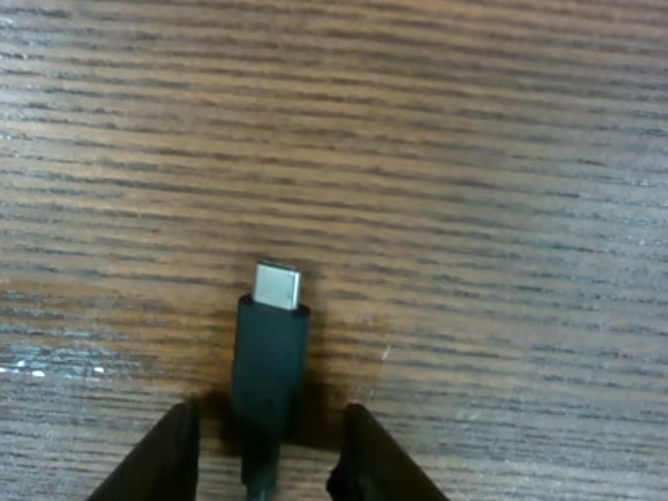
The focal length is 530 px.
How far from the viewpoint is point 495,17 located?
8.5 cm

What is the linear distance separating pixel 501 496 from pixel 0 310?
0.331 ft

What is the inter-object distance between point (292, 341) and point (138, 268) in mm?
29

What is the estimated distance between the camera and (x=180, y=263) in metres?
0.088

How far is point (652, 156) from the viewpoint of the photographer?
95 millimetres

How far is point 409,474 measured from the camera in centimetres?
6.9

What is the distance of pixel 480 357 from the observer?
0.100m

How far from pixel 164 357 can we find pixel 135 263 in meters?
0.018

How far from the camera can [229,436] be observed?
97 mm

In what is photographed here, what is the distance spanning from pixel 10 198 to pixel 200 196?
1.25 inches

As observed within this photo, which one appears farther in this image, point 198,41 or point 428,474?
point 428,474

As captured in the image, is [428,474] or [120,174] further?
[428,474]

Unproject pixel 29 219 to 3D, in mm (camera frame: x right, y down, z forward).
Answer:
(-51, -5, 83)

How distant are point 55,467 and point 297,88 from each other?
82 mm

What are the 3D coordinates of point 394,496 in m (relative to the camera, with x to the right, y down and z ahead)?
(0.007, 0.031, 0.068)

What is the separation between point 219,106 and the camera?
8.3cm

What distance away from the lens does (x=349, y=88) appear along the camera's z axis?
0.085 meters

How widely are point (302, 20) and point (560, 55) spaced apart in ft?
0.137

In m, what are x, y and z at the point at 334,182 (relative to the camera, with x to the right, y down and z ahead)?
(0.000, -0.011, 0.088)

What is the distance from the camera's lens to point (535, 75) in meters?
0.088

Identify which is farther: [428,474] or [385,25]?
[428,474]
